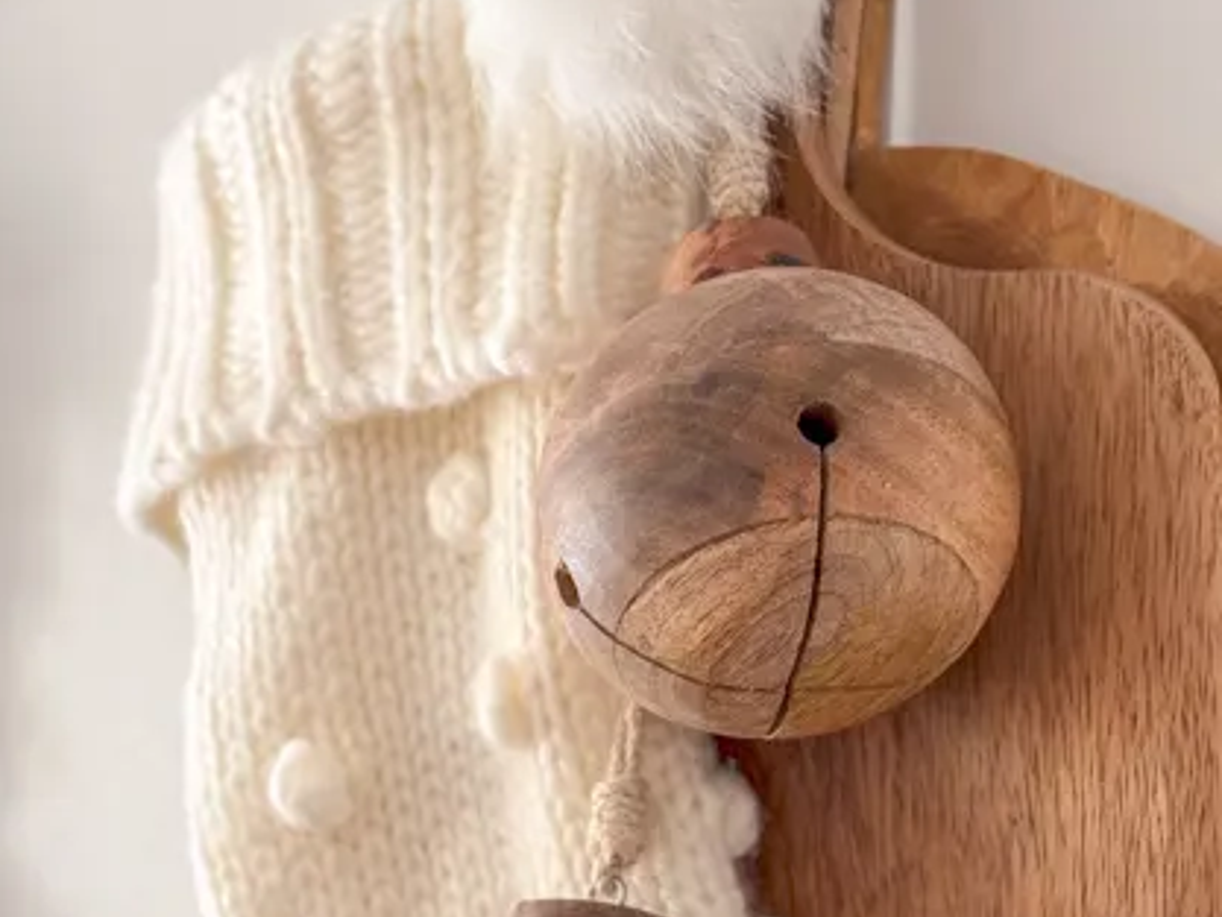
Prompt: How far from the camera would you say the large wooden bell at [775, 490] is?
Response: 83.4cm

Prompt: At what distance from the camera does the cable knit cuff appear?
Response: 94.8cm

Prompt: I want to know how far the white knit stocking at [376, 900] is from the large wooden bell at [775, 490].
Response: 17.7cm

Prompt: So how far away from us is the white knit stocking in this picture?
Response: 95.6cm

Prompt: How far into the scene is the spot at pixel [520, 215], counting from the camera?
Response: 93.1cm

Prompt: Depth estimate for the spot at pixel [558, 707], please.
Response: 92.4cm

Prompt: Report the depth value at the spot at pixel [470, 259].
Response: 93.6cm

